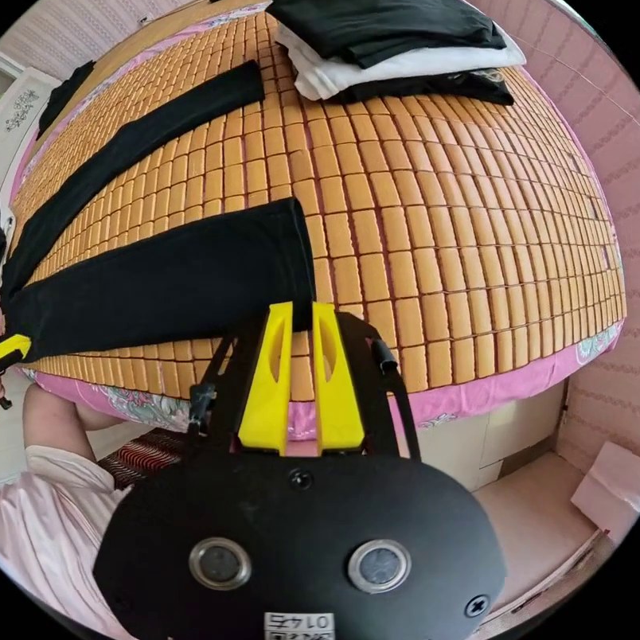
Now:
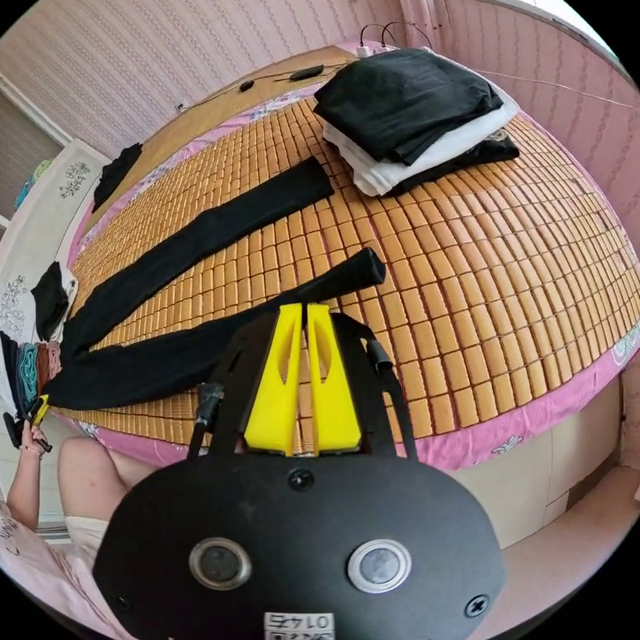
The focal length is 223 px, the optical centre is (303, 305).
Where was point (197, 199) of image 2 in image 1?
[127, 110]
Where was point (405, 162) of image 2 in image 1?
[360, 65]
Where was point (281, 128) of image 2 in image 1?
[236, 34]
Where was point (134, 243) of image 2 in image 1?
[64, 167]
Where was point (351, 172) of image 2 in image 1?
[296, 75]
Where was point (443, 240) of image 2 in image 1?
[394, 162]
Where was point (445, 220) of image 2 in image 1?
[402, 140]
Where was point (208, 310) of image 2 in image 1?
[113, 233]
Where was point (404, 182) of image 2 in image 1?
[356, 88]
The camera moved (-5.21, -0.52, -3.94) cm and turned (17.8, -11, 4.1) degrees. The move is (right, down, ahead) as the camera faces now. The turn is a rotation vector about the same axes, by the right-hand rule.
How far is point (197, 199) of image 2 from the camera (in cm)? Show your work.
In image 1: (127, 110)
Lens distortion: too large to triangulate
Depth by eye ≈ 41.4 cm
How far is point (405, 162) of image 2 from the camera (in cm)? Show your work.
In image 1: (360, 65)
Lens distortion: too large to triangulate
Depth by eye ≈ 20.7 cm
